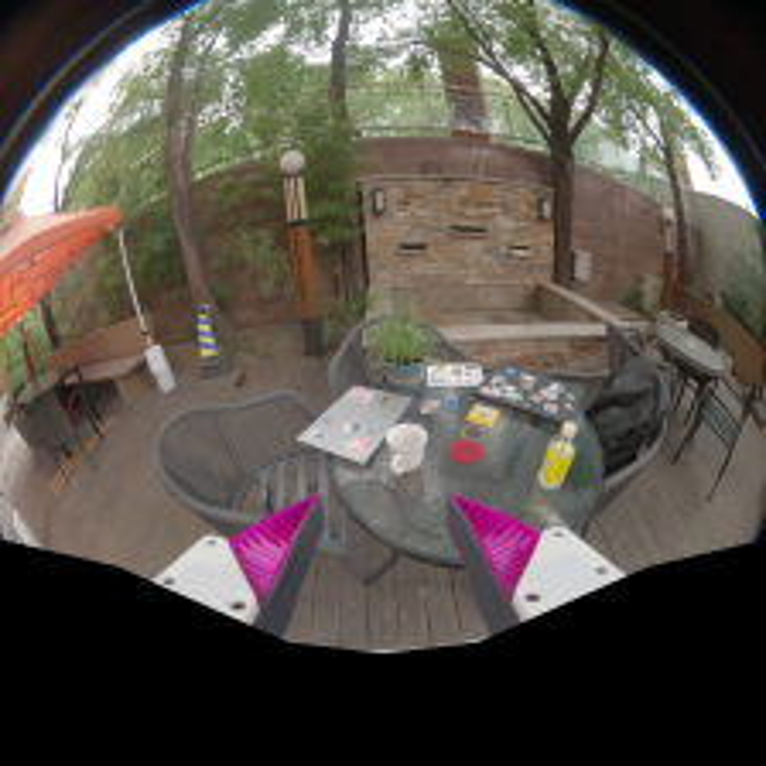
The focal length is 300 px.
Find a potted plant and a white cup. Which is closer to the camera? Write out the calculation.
Potted plant: pixel (401, 343), depth ~ 93.6 cm
White cup: pixel (405, 439), depth ~ 71.1 cm
Depths: 71.1 < 93.6
Closer to the camera: white cup
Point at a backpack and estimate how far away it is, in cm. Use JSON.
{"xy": [627, 415], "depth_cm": 74.8}
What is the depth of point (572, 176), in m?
2.596
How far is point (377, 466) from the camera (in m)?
0.726
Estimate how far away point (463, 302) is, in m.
3.711
